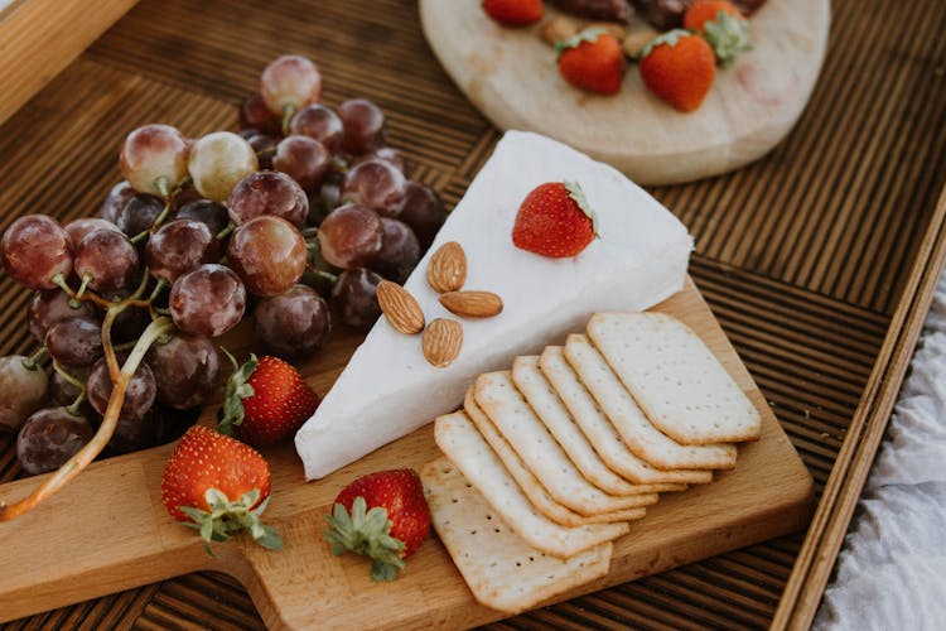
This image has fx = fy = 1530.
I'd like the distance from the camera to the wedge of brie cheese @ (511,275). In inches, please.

It's 21.6 in away.

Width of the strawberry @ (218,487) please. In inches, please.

Just about 1.3 in.

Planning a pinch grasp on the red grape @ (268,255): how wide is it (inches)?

I'd say 1.0 in.

